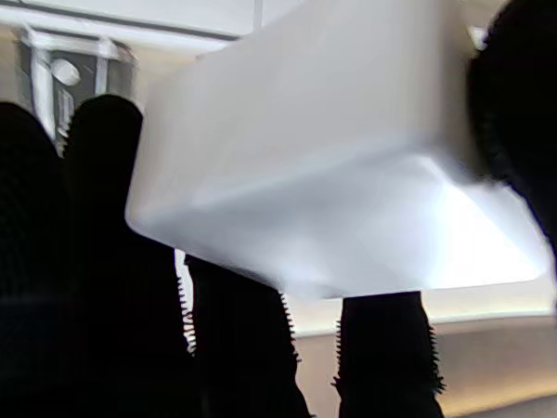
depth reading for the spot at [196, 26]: 54.9cm
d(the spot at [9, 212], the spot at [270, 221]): 4.3cm
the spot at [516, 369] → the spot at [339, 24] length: 80.0cm
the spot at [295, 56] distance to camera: 8.9cm
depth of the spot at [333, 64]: 8.2cm
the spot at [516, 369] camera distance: 75.1cm
